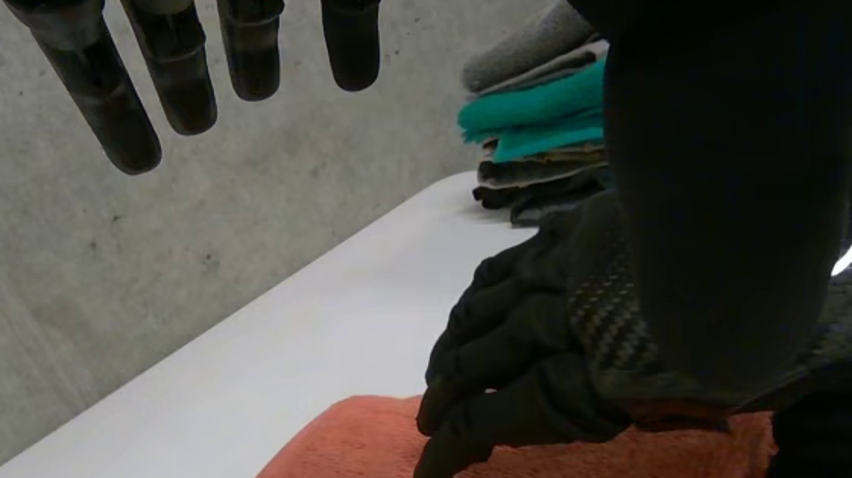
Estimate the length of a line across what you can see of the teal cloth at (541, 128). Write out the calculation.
Actual size ≈ 6.2 cm
Endpoints: (530, 89), (548, 150)
Size in pixels = √((548 − 530)² + (150 − 89)²) = 64 px
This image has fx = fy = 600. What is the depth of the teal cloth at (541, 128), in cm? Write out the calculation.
Distance from the camera = focal length × actual size / size in pixels = 600 × 6.2 / 64 = 58.1 cm
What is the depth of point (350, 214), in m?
0.88
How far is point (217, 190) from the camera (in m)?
0.74
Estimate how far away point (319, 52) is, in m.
0.83
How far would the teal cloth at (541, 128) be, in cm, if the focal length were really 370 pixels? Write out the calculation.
Distance from the camera = focal length × actual size / size in pixels = 370 × 6.2 / 64 = 35.8 cm
